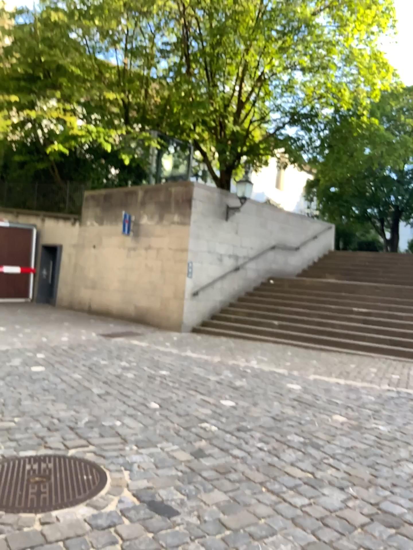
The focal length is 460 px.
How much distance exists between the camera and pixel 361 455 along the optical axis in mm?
3529

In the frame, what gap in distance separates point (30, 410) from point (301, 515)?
2664mm

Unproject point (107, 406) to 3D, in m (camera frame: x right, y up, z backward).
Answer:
(-0.95, -1.32, -4.47)

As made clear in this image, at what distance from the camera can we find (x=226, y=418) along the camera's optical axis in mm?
4305

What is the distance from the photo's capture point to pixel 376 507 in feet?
8.88

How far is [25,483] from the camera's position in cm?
267

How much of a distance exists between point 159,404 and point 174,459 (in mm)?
1412

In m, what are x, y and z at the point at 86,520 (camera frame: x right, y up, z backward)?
(-0.60, -1.25, -2.31)

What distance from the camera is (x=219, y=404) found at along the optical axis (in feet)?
15.7

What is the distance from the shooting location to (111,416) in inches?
163

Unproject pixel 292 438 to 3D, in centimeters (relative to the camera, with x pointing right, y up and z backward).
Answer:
(72, -140, -383)

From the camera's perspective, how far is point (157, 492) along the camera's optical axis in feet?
8.92

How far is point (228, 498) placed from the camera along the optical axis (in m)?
2.71

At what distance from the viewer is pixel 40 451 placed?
3.27 m
